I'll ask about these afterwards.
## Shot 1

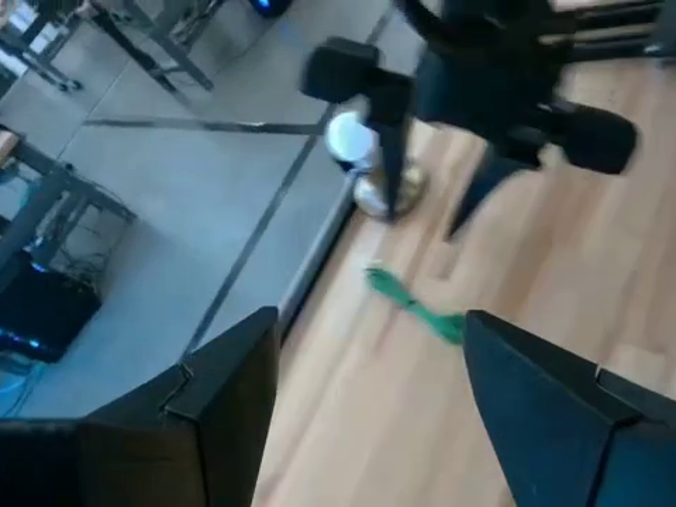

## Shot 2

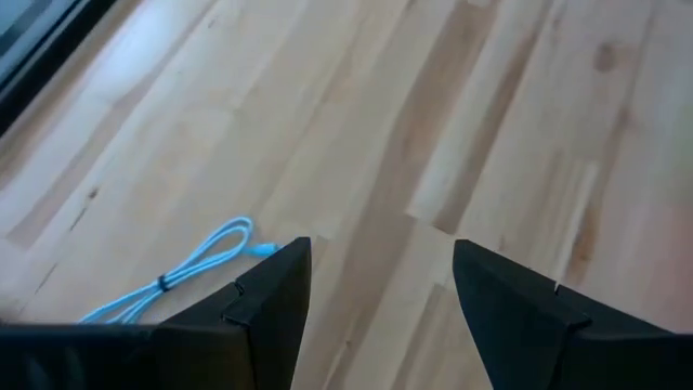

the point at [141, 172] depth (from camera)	30.9 cm.
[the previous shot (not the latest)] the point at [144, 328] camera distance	240.4 cm.
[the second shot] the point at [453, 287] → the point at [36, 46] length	44.2 cm.
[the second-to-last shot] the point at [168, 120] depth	356.6 cm.
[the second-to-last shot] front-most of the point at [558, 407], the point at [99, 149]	The point at [558, 407].
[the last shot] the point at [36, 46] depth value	33.2 cm.
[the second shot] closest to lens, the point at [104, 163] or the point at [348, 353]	The point at [348, 353].
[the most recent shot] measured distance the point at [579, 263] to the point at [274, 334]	29.3 cm.
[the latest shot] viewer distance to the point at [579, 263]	28.2 cm.
